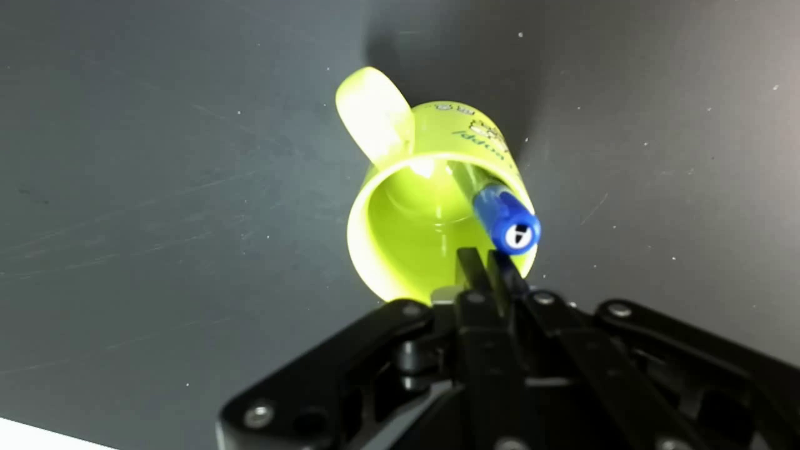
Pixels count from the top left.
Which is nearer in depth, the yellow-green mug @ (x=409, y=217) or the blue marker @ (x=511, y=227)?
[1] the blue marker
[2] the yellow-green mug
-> 1
